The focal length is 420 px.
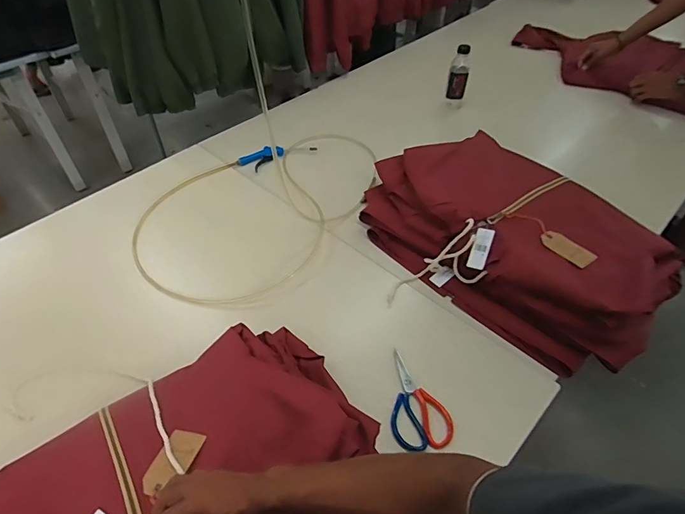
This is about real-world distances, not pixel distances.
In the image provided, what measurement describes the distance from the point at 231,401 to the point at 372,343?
297 millimetres

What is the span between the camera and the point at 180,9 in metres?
1.169

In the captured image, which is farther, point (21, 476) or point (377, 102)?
point (377, 102)

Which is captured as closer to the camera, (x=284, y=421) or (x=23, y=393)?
(x=284, y=421)

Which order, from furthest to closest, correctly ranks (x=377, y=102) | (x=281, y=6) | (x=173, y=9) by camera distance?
(x=377, y=102)
(x=281, y=6)
(x=173, y=9)

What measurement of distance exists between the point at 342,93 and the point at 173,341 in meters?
1.213

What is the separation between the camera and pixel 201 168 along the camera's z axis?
1293 mm

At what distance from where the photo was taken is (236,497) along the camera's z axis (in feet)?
1.527

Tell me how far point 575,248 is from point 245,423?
27.70 inches

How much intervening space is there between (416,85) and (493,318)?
1.020 m

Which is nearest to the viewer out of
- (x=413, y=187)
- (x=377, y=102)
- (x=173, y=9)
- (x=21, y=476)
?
(x=21, y=476)

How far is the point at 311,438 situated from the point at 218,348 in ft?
0.834

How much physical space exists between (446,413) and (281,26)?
131.1 centimetres

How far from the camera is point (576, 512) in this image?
251 millimetres

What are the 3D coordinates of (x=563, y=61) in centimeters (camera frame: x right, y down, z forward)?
(90.0, -79.5, 182.4)

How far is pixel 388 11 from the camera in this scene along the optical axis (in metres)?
1.774

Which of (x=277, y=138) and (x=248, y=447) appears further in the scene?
(x=277, y=138)

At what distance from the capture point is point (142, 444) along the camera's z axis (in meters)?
0.611

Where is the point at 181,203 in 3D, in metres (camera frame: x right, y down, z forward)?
(-0.405, -0.134, 1.040)

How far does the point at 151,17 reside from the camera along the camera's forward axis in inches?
46.03

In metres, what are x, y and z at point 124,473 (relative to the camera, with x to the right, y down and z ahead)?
(-0.315, 0.312, 0.575)

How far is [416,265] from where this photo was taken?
0.979 metres

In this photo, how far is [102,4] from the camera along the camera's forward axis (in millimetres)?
1121
